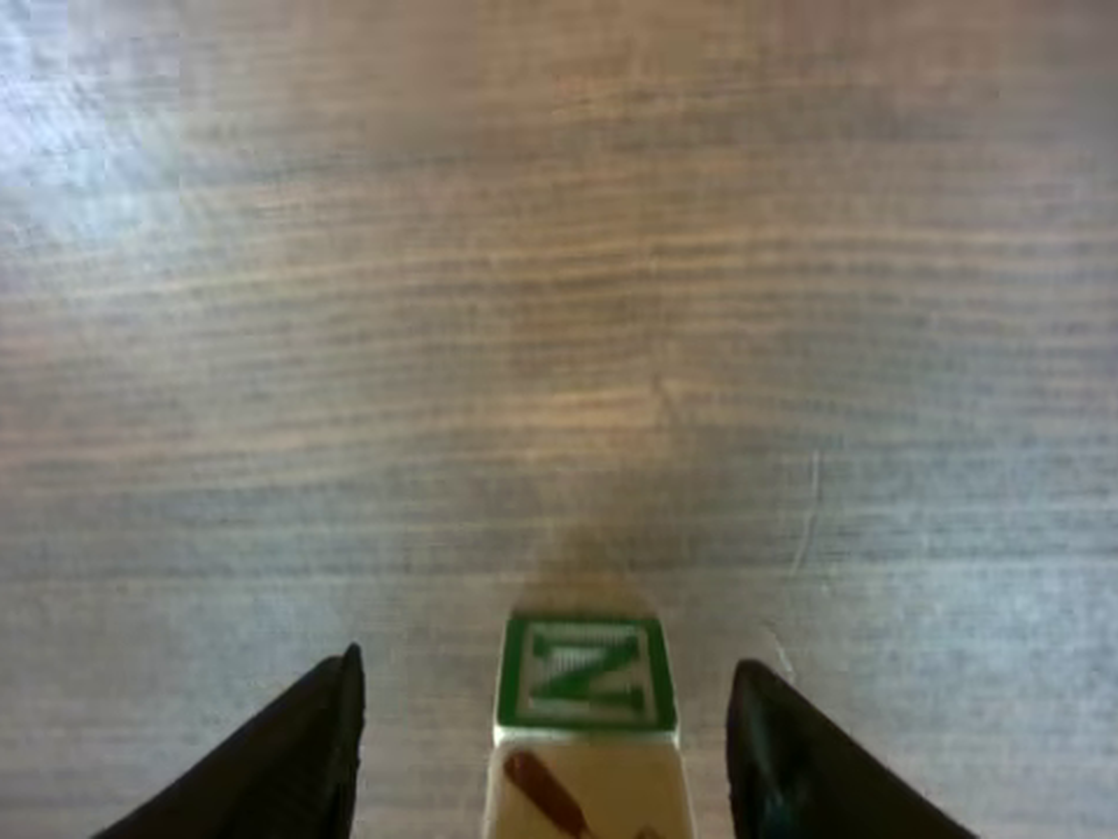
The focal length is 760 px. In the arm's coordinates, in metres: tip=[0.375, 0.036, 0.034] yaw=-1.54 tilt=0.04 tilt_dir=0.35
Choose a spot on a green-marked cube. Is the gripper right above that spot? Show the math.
Green-marked cube: pixel (585, 672)
Going straight down, the gripper lands at: (547, 516)
Error right in the image ≈ 0.006 m
Error up in the image ≈ -0.019 m
Image right, in the arm's axes = (cos(yaw), sin(yaw)) = (cos(-1.54), sin(-1.54)) = (0.031, -1.000)
Image up, in the arm's axes = (-sin(yaw), cos(yaw)) = (1.000, 0.031)
Move = error right × image right + error up × image up = 0.006 × (0.031, -1.000) + (-0.019) × (1.000, 0.031) = (-0.019, -0.007) m
Target = tip + move = (0.375, 0.036) + (-0.019, -0.007) = (0.356, 0.029) m
Length of the move = √((-0.019)² + (-0.007)²) = 0.02025 m
Lined up (within 0.02 m)? 0.02025 ≥ 0.02, so no
